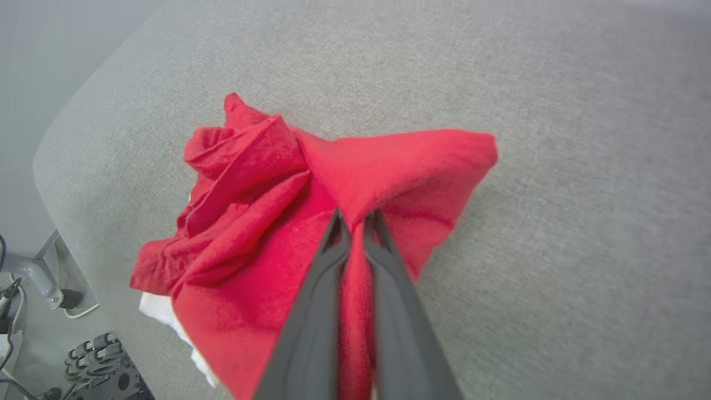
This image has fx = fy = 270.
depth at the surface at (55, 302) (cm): 68.2
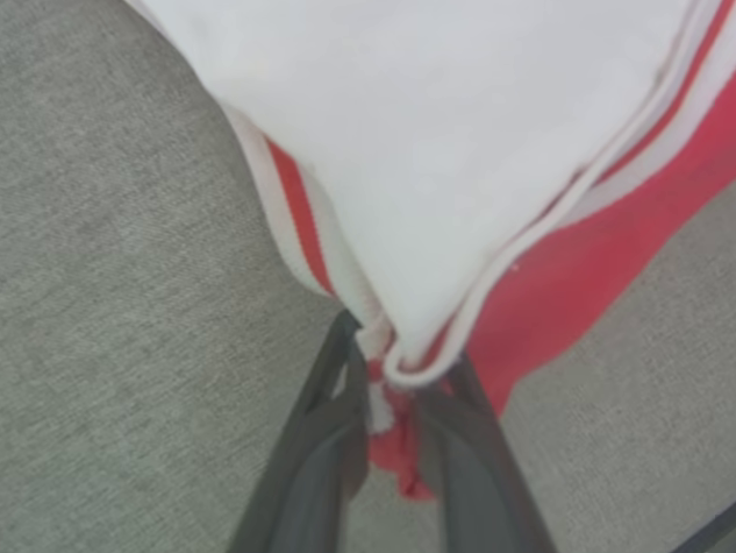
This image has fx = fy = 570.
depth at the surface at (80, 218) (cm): 15.2
